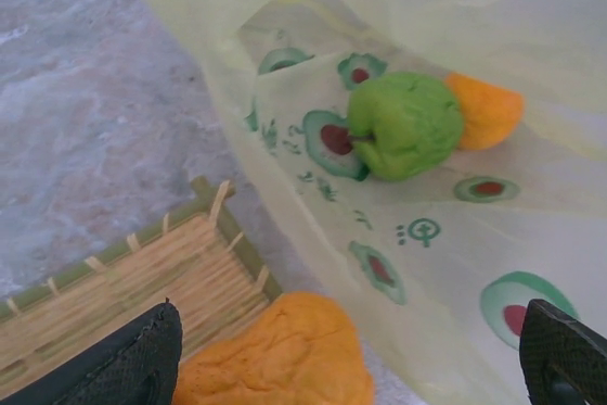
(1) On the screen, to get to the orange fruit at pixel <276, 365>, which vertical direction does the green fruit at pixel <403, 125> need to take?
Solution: Down.
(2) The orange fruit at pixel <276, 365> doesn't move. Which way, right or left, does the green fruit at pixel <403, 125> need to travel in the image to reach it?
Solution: Left.
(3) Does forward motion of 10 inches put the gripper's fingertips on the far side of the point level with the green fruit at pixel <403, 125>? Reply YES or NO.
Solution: YES.
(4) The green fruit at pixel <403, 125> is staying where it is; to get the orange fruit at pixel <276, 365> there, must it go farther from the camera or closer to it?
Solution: Farther.
